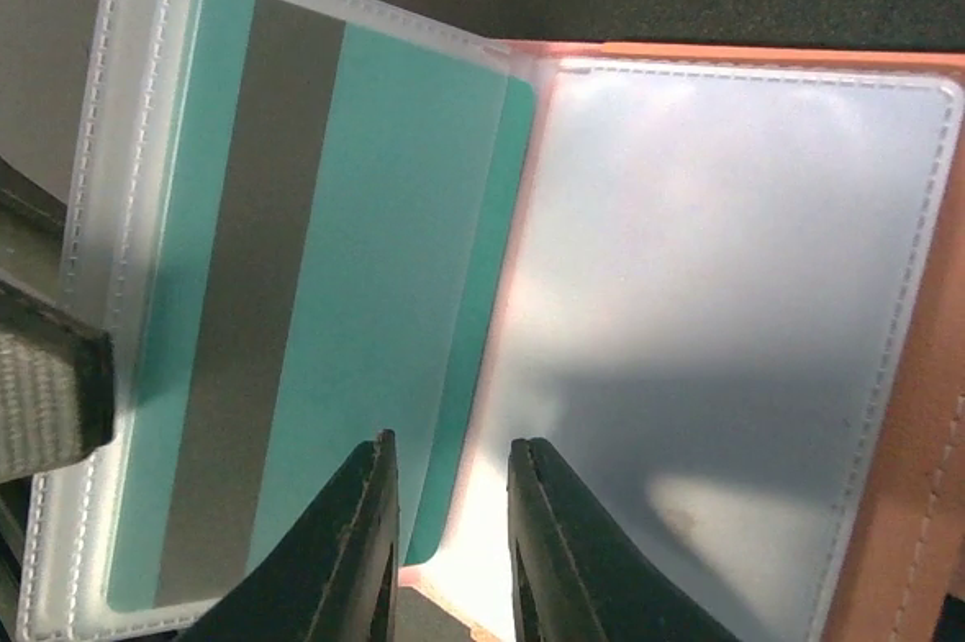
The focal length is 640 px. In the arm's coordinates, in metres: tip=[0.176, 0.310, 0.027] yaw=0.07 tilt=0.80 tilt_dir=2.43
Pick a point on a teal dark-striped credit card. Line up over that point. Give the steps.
Teal dark-striped credit card: at (390, 264)
Where the gripper would land: (504, 455)
Offset right in the picture ≈ -0.007 m
Offset up in the picture ≈ 0.032 m
Picture right, in the arm's axes = (cos(yaw), sin(yaw)) = (cos(0.07), sin(0.07)) = (0.998, 0.070)
Picture up, in the arm's axes = (-sin(yaw), cos(yaw)) = (-0.070, 0.998)
Move = offset right × picture right + offset up × picture up = -0.007 × (0.998, 0.070) + 0.032 × (-0.070, 0.998) = (-0.009, 0.031) m
Target = tip + move = (0.176, 0.310) + (-0.009, 0.031) = (0.167, 0.341) m
Length of the move = √((-0.009)² + 0.031²) = 0.032 m
Lined up before moving (within 0.02 m)? 0.032 ≥ 0.02, so no
